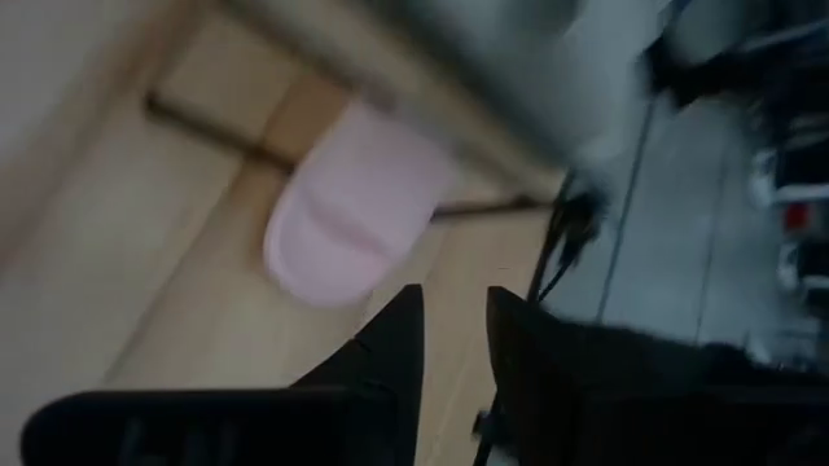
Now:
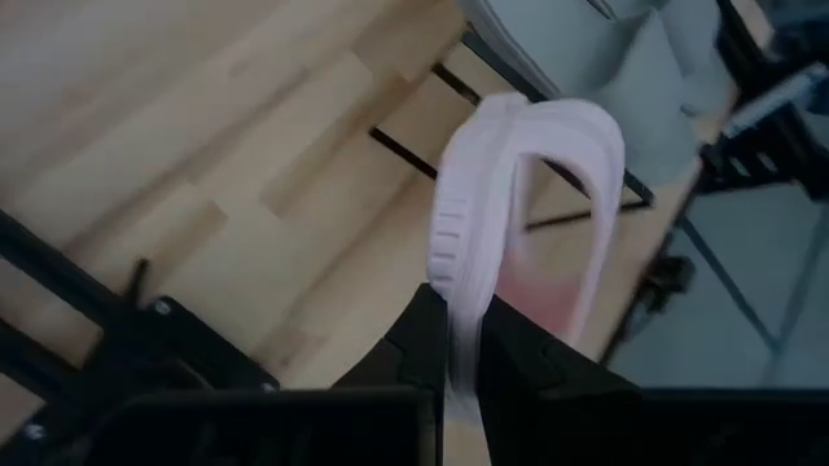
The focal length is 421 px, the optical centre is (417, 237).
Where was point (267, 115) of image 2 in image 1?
out of view
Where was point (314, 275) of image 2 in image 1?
[100, 361]
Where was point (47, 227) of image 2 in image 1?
out of view
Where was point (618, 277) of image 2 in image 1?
[528, 231]
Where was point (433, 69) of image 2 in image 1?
out of view
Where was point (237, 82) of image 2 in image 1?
out of view
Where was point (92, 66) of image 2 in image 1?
out of view
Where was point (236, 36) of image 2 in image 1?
out of view
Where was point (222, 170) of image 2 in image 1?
out of view
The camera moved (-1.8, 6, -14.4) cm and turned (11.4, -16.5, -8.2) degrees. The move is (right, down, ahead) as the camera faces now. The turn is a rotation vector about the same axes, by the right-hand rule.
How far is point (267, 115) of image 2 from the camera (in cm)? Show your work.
In image 1: out of view, so can't triangulate
Depth ≈ 39.2 cm
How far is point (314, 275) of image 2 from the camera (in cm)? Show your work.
In image 1: (100, 361)
Lens distortion: small
Without the rotation = (100, 361) rotated by (-11.4, 16.5, 8.2) degrees = (229, 395)
Disparity in y = 395 − 275 = 120 px
Pixels from centre = 395 − 237 = 158 px
Depth = (focal length × move down − pixels from centre × move ahead) / disparity = (421 × 6 − 158 × (-14.4)) / 120 = (2526 − (-2275.2)) / 120 = 4801.2 / 120 = 40.0 cm
